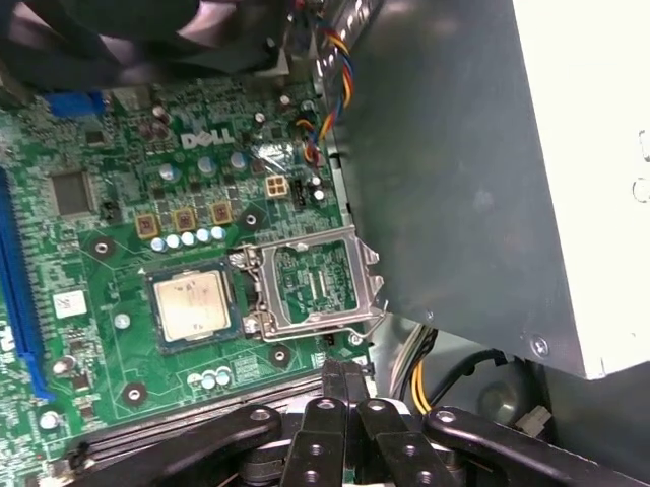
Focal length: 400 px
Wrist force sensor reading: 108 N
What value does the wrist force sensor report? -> The wrist force sensor reports 108 N.
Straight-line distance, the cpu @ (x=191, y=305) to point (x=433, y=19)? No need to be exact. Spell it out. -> Six inches.
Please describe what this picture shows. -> The picture shows a robot gripper positioned over a green Dell motherboard with a processor, a metal socket frame, coloured cables and a dark fan nearby.
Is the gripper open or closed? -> The gripper is closed.
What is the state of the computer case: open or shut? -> Open, with its interior exposed.
